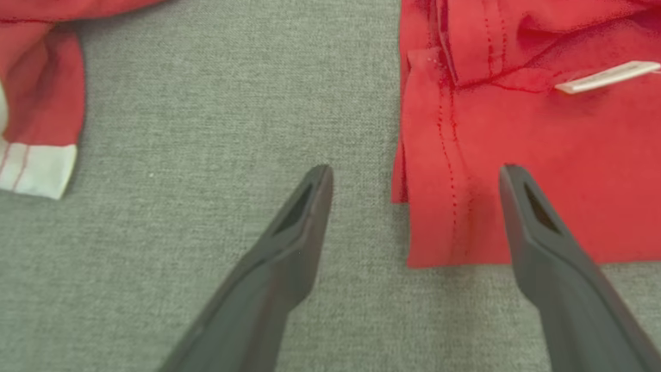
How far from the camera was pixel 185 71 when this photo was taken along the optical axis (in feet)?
0.543

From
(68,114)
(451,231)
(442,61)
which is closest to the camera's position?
(451,231)

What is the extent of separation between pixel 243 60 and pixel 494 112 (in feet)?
0.314

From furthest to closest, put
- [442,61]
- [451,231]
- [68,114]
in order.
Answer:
[68,114], [442,61], [451,231]

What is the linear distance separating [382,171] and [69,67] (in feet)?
0.403

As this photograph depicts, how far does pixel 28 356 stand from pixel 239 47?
0.115 m

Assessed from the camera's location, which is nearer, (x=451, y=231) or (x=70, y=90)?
(x=451, y=231)

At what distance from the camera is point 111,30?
17.9cm

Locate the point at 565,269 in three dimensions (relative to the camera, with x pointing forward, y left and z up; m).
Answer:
(0.068, -0.040, -0.015)

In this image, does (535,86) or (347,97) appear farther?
(347,97)

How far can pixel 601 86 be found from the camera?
118mm

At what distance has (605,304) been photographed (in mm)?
62

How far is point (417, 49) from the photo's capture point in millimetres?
141

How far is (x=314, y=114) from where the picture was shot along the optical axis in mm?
151

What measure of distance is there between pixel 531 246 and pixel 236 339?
0.052 meters

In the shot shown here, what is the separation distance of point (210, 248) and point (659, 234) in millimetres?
137

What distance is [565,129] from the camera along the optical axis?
0.408ft

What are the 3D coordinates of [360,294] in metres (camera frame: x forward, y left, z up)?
(0.127, -0.009, -0.031)

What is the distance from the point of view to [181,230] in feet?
0.461

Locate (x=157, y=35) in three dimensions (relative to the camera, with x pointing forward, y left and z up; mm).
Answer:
(175, 68, 60)

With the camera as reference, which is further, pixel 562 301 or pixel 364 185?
pixel 364 185

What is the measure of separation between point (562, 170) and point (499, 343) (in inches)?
2.14

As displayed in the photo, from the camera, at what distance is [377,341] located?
0.402 ft
